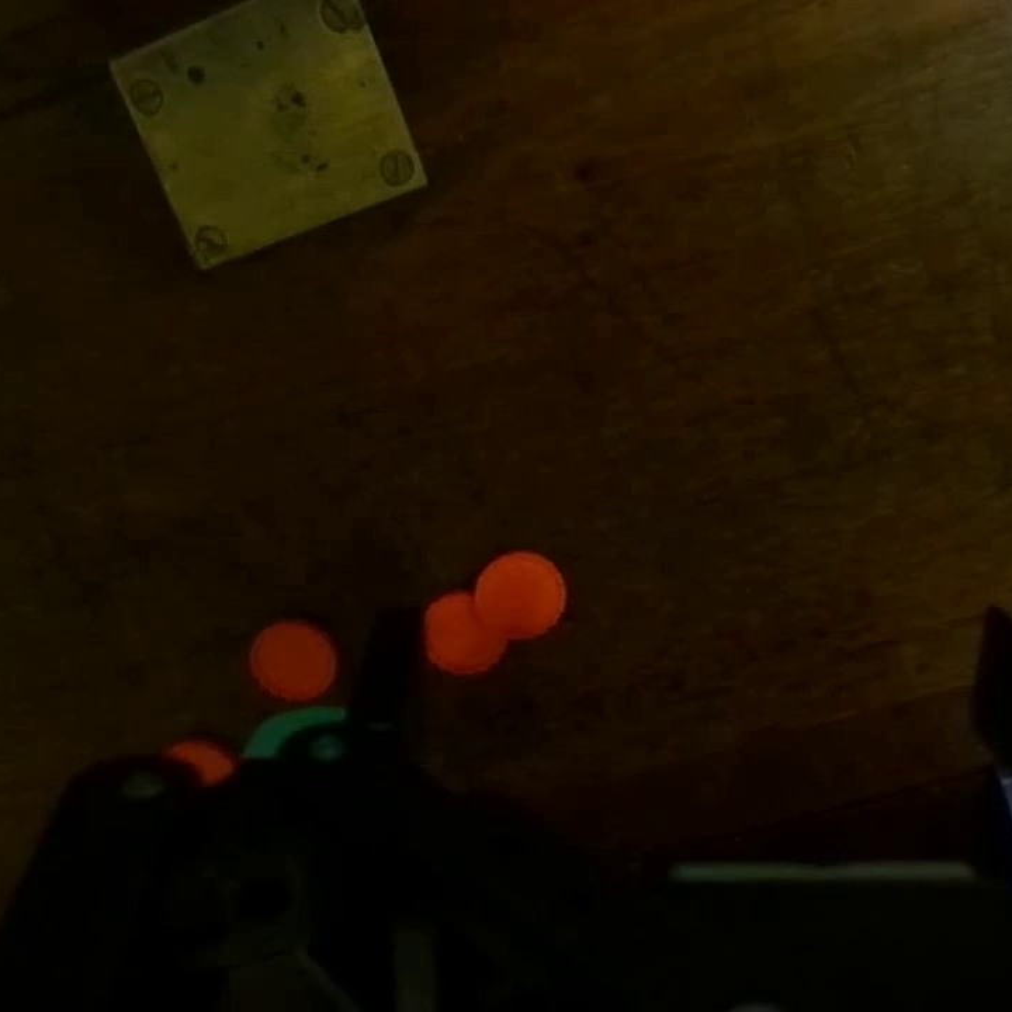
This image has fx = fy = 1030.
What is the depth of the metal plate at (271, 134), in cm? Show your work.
True span ≈ 7.8 cm
Edges: (152, 163), (387, 73)
Span in the image = √((387 − 152)² + (163 − 73)²) = 252 px
Distance = focal length × true span / span in the image = 1030 × 7.8 / 252 = 31.9 cm
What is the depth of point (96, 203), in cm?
32.4
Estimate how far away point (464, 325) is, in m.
0.331
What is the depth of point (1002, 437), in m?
0.334
